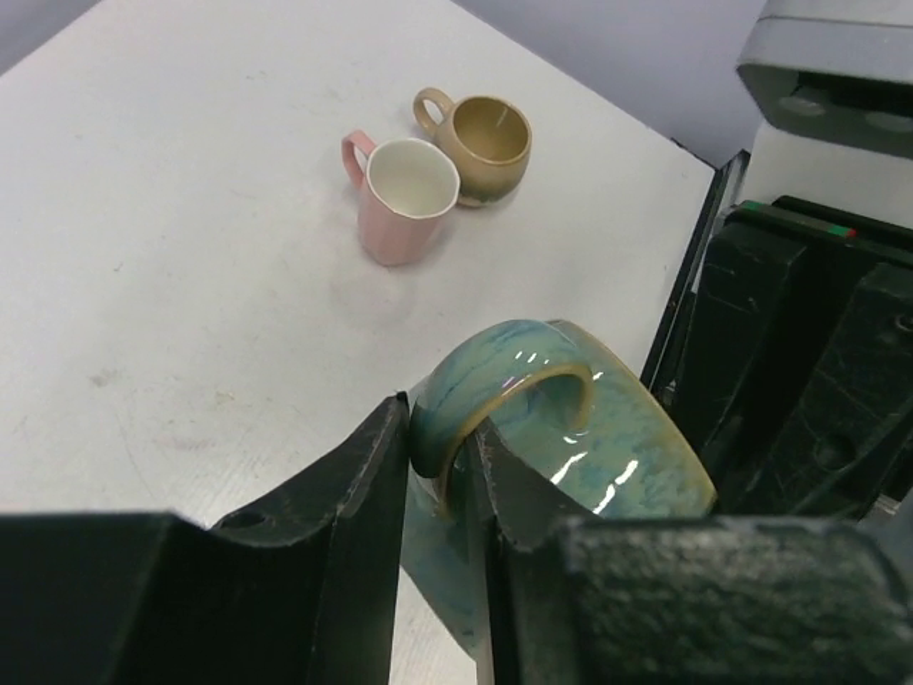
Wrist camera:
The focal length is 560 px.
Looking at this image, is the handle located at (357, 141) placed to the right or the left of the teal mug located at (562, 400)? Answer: left
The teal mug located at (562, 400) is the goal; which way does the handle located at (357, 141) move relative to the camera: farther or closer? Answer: closer
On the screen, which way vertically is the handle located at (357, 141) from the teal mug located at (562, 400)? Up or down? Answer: up
